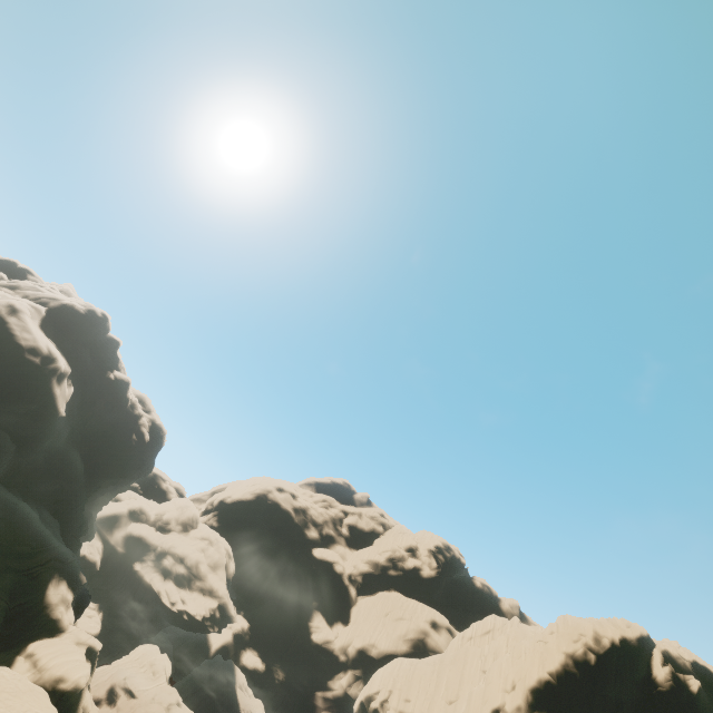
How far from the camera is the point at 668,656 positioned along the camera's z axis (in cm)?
3719

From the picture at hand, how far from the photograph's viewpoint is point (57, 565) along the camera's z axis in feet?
124

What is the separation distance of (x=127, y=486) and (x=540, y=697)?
63462 mm

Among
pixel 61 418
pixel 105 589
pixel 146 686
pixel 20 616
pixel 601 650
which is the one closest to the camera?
pixel 20 616

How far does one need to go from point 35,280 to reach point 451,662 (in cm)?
8680

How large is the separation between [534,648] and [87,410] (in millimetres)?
64863

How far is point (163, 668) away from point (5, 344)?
161 feet

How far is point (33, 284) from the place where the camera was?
169 feet

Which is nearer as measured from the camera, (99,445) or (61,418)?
(61,418)

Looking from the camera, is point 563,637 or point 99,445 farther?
point 99,445

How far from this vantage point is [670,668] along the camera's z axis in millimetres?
35594

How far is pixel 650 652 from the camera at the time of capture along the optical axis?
38062 mm

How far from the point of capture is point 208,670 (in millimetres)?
67250

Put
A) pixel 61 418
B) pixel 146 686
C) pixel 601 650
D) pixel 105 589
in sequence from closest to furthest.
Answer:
pixel 601 650
pixel 61 418
pixel 146 686
pixel 105 589

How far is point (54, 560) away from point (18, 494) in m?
8.73

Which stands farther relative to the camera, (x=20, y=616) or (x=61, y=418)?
(x=61, y=418)

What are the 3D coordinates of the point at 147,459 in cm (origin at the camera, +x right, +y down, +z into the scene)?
(-3594, 1773, 6134)

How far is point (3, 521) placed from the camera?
34.3 metres

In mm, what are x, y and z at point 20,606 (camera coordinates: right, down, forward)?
(-31181, 23217, 33094)

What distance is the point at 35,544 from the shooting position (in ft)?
122

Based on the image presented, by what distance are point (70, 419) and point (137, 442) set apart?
1344cm

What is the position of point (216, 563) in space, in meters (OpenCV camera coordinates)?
(-30.05, 44.42, 76.62)

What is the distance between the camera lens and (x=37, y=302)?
148ft
